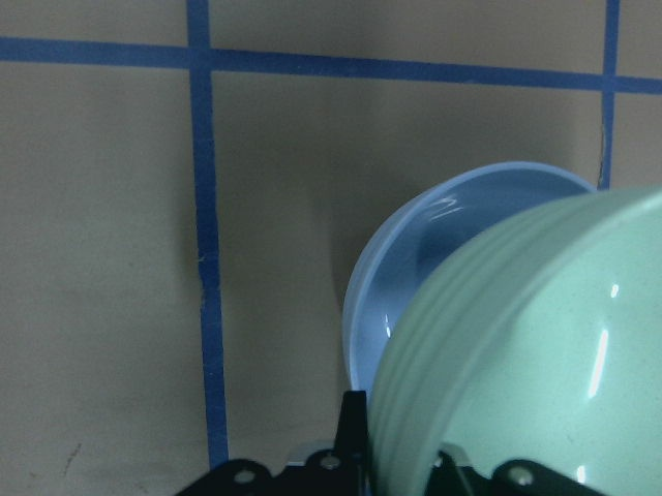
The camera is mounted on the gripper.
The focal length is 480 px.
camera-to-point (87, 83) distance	21 centimeters
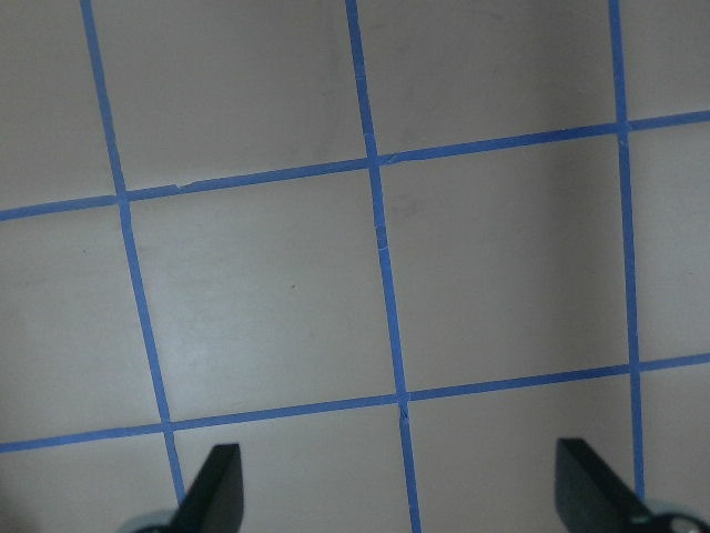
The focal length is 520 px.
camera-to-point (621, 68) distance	48 centimeters
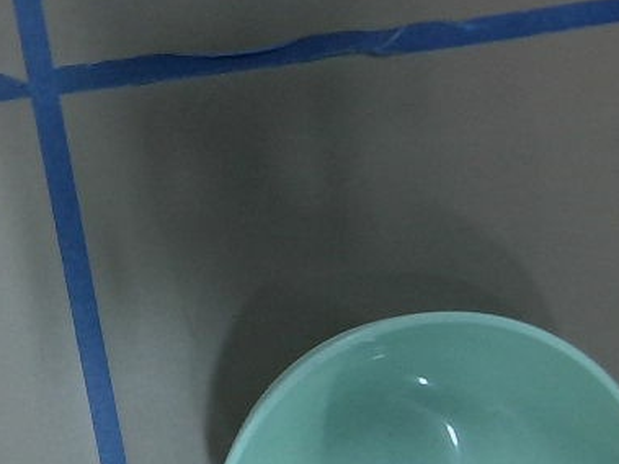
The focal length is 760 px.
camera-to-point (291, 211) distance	29 centimeters
